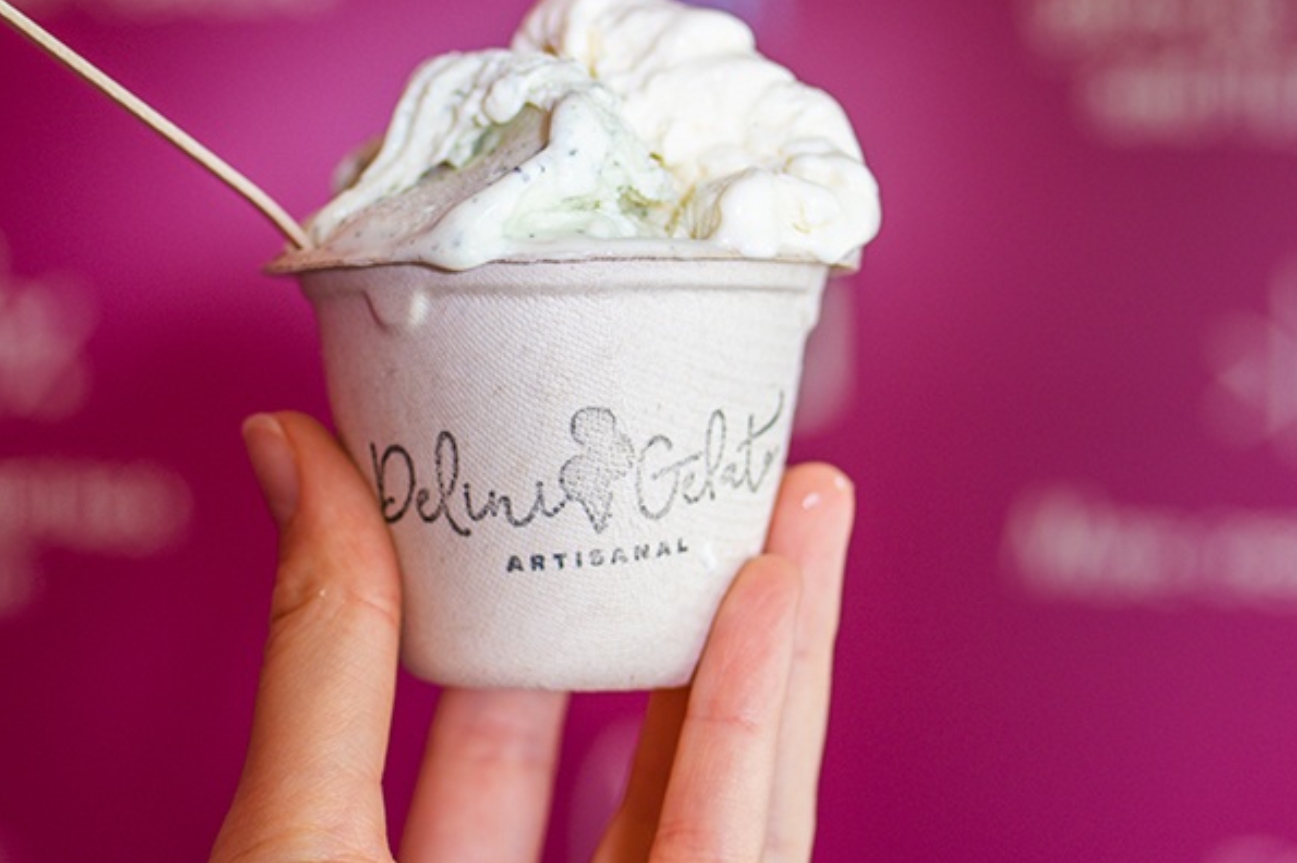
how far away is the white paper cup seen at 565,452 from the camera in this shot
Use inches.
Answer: Roughly 10.7 inches from the viewpoint.
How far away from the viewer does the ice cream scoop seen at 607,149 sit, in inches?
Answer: About 10.6 inches from the camera.
